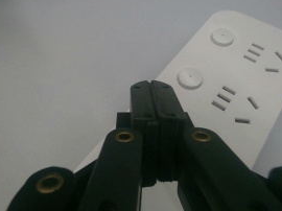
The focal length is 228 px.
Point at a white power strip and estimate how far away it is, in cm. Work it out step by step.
Pixel: (238, 72)
Opposite edges: (191, 39), (281, 109)
Size in the image = √((281 − 191)² + (109 − 39)²) = 114 px
Physical size ≈ 6.8 cm
Depth = focal length × physical size ÷ size in the image = 228 × 6.8 ÷ 114 = 13.6 cm
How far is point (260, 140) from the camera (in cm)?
11.6
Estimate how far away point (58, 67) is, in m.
0.190
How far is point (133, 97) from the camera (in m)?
0.091
